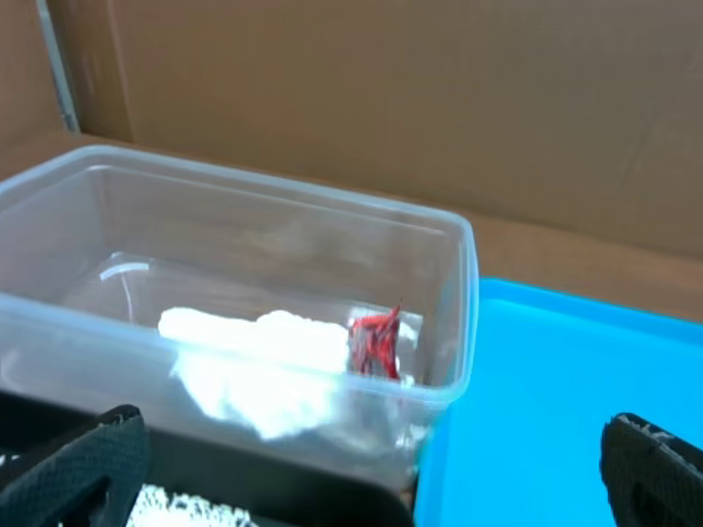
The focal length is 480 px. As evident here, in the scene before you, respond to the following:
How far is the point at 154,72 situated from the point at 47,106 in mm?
171

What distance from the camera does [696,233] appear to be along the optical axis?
1.797 feet

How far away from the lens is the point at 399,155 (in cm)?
59.6

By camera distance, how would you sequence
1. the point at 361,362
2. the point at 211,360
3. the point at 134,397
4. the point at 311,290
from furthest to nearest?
the point at 311,290 → the point at 361,362 → the point at 134,397 → the point at 211,360

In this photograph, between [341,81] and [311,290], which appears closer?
[311,290]

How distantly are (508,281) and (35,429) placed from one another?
0.367m

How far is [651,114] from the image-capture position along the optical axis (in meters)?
0.490

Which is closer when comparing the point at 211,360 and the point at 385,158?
the point at 211,360

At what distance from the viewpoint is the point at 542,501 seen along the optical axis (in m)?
0.274

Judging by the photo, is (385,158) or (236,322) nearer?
(236,322)

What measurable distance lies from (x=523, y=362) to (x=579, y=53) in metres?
0.329

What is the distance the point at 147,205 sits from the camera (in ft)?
1.335

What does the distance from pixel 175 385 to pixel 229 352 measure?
0.042m

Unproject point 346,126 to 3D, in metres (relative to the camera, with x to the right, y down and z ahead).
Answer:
(-0.006, -0.170, 0.592)

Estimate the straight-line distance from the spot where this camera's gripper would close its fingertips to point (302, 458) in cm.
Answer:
18.6

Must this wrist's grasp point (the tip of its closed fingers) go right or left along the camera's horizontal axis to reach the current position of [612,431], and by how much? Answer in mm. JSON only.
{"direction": "right", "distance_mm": 47}

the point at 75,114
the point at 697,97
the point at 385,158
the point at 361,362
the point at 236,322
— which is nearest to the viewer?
the point at 361,362

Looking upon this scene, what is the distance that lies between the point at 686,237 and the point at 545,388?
35.5 centimetres

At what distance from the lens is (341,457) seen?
255 millimetres

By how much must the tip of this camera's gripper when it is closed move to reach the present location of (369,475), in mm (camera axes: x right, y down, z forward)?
(6, 84, 169)

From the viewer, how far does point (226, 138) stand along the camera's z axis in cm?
65.0

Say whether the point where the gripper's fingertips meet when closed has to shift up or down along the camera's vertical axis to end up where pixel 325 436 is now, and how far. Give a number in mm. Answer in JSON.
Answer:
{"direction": "down", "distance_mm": 55}

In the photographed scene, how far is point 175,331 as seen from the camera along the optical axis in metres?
0.351

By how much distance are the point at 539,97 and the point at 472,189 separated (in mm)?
133

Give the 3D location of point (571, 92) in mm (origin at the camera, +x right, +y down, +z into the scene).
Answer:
(238, -185, 499)

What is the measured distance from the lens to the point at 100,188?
1.318ft

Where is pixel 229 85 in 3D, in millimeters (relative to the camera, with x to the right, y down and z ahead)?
(-153, -224, 606)
